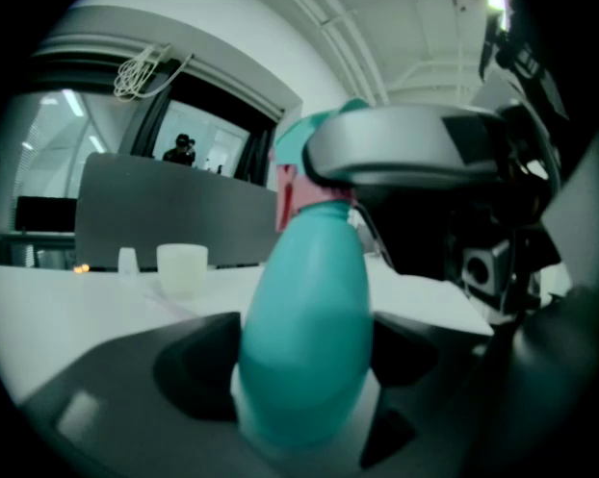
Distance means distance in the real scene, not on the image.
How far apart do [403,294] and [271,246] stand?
0.413 m

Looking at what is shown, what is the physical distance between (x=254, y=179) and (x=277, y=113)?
1.662ft

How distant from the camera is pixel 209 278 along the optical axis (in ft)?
0.961

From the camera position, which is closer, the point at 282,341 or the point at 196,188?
the point at 282,341

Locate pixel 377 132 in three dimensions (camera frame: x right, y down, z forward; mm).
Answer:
(37, -51, 54)

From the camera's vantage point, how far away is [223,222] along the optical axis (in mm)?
348

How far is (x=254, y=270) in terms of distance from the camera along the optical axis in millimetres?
401

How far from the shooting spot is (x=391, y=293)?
0.324 metres

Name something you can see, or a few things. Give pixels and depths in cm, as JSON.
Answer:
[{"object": "spray bottle", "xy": [304, 322], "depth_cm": 4.0}]

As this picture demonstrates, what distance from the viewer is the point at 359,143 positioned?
0.185ft

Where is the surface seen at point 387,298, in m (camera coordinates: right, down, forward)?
(0.206, 0.139, 0.292)

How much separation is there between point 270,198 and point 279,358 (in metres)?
0.446

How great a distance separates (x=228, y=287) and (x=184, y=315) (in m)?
0.118

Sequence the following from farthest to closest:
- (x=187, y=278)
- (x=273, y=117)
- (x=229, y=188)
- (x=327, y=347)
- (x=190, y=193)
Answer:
(x=273, y=117) > (x=229, y=188) > (x=190, y=193) > (x=187, y=278) > (x=327, y=347)

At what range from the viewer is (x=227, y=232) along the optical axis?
0.359 m

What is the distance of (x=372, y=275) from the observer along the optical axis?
0.498 m

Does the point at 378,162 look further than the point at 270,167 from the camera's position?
No

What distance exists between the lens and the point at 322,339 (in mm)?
39
